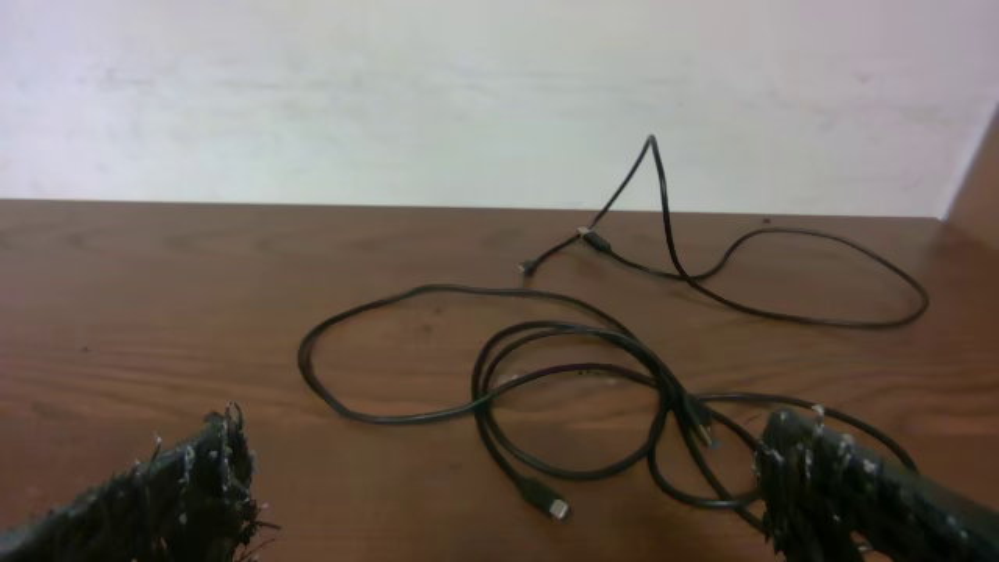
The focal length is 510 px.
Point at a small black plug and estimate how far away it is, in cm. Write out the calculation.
Location: (539, 494)
Edge pixels: (519, 482), (569, 515)
Apparent size = √((569 − 519)² + (515 − 482)²) = 60 px
Actual size ≈ 3.1 cm
Distance = focal length × actual size ÷ apparent size = 510 × 3.1 ÷ 60 = 26.4 cm
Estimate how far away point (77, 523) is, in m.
0.06
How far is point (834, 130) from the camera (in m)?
0.57
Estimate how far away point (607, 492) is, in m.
0.27
